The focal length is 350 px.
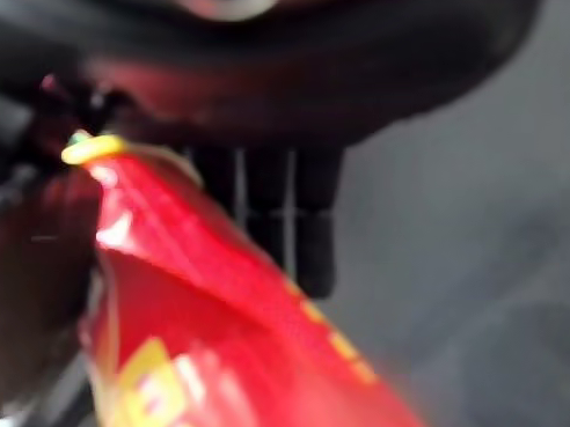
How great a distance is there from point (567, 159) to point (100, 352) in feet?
1.381

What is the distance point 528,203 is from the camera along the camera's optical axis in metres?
0.364

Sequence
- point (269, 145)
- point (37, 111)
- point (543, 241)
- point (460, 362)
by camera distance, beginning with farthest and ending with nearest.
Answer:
point (460, 362)
point (543, 241)
point (269, 145)
point (37, 111)

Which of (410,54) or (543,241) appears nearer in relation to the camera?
(410,54)

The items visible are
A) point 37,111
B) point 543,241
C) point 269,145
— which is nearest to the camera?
point 37,111

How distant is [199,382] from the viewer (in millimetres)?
62

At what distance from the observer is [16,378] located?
74 mm

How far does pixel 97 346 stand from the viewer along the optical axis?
0.072 m

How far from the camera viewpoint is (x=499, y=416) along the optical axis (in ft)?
1.319

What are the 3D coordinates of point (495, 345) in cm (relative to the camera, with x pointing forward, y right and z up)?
(39.3, 22.7, -14.3)

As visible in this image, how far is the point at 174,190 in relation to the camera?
0.088 m

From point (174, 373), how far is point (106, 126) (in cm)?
4.8

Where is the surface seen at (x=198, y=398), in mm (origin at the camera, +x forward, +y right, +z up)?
(61, -15, -33)

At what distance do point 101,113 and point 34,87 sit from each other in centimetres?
1.1

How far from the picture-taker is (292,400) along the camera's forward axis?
5.9 centimetres

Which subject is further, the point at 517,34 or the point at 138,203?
the point at 138,203

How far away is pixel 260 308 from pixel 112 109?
0.047 meters

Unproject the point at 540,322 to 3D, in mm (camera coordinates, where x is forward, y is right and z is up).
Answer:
(374, 261, -112)

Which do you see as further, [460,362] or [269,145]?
[460,362]

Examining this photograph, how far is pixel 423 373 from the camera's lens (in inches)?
16.59

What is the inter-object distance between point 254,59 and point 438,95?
1.43 inches

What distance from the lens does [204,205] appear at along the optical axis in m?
0.088

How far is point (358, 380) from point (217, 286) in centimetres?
3.3
